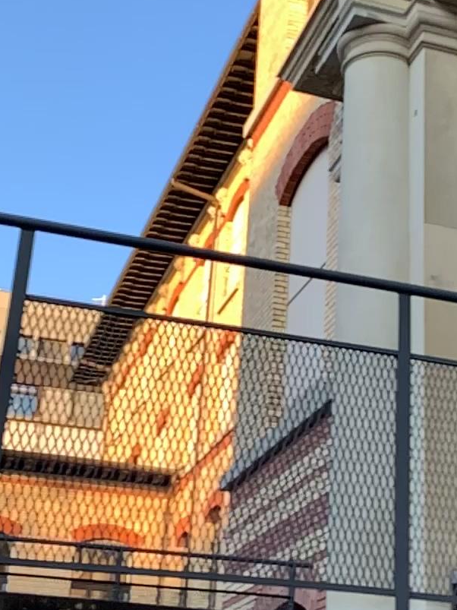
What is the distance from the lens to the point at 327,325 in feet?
11.0

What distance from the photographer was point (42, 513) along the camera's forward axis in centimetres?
298

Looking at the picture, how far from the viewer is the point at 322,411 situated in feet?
10.7

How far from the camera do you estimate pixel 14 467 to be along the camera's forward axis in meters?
2.97

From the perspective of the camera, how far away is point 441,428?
333 cm

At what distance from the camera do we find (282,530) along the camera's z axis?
3.15 meters

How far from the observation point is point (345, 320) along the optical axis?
3360 millimetres
